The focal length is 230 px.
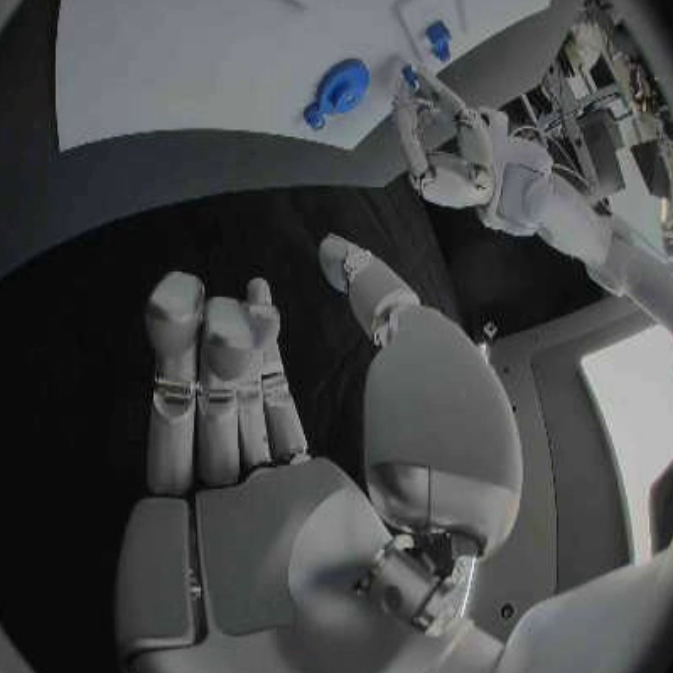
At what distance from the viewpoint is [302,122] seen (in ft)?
0.703

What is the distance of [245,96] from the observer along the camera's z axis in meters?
0.139

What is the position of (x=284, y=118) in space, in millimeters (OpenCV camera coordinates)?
(-51, -186, 193)

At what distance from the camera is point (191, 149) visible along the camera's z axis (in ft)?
0.494

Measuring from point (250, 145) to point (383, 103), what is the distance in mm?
198

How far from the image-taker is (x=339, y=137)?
29.0 cm

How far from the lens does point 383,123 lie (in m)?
0.314

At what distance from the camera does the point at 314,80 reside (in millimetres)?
162

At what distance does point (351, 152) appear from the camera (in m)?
0.362

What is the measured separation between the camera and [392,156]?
18.94 inches

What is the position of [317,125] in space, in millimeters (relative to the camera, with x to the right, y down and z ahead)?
(-16, -183, 204)

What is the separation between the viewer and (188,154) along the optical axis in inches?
6.03

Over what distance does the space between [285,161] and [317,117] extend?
9.3cm

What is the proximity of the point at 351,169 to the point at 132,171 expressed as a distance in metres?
0.418

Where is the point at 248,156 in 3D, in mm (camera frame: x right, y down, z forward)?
(-98, -168, 216)

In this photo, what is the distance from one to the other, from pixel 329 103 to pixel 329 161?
0.169 metres
